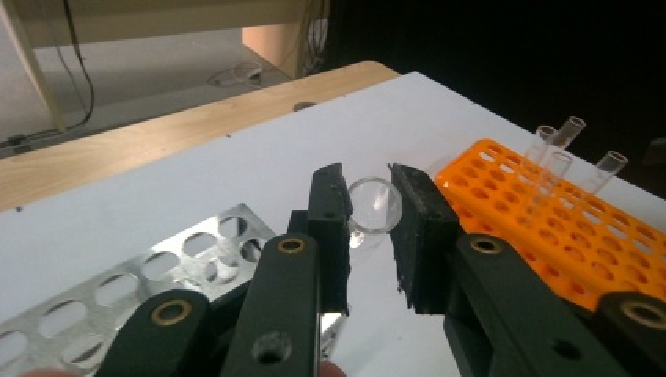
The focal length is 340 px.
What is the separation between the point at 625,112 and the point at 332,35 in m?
1.070

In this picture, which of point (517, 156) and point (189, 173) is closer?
point (189, 173)

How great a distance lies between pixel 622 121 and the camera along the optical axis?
2.906 ft

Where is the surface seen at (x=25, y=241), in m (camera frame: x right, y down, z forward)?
(-0.239, 0.041, 0.264)

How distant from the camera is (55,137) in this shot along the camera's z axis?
133.9 centimetres

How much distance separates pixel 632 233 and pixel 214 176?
0.409 meters

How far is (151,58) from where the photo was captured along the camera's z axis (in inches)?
75.27

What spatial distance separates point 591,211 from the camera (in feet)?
1.091

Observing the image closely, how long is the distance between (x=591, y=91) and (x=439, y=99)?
635mm

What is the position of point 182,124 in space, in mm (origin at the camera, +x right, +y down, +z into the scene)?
(-193, -82, 437)

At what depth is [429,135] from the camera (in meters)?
0.478

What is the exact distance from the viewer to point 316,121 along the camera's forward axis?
45.7 centimetres

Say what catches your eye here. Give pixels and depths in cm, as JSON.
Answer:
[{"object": "perforated metal tube rack", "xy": [148, 275], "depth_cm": 18.3}, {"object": "orange plastic tube rack", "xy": [580, 228], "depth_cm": 32.0}]

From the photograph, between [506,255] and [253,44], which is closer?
[506,255]

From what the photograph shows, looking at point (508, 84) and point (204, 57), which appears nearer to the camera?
point (508, 84)

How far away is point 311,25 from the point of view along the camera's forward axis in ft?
5.654

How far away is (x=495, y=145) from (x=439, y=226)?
1.178 feet

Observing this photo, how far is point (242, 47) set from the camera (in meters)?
2.209
